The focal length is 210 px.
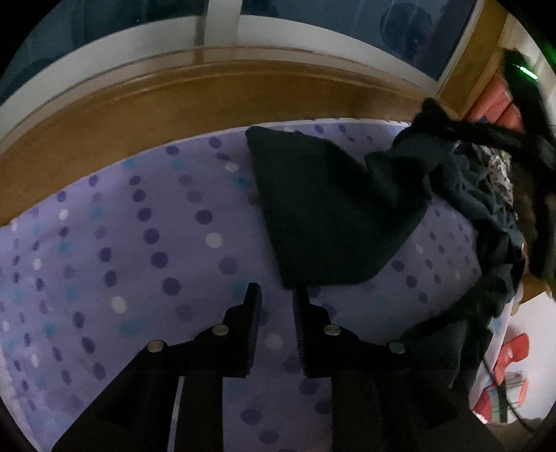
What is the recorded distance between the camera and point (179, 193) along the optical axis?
156 millimetres

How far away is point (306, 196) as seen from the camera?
173mm

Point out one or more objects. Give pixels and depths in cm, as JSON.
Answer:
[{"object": "purple dotted sheet", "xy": [139, 243], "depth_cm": 13.1}, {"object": "dark garment", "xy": [330, 208], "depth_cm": 17.2}, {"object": "wooden sill", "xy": [208, 94], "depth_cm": 15.2}]

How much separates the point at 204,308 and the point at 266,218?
0.08 m

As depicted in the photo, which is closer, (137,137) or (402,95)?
(137,137)

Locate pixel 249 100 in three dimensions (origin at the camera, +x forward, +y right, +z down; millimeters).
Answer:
(178, -25, -131)

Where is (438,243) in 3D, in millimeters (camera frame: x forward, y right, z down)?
(195, 186, 9)

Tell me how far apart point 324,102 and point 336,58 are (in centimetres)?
14.7

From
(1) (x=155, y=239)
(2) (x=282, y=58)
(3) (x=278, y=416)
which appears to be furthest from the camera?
(2) (x=282, y=58)

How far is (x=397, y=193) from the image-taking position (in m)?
0.18

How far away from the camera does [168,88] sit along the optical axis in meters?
0.13

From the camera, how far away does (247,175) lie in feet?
0.58

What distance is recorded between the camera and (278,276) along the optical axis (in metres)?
0.14

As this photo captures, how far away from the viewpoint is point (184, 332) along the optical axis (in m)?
0.11

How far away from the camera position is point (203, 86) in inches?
5.65

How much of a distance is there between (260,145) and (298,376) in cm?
19.3

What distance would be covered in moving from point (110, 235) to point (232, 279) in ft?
0.33

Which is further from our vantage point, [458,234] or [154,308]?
[458,234]
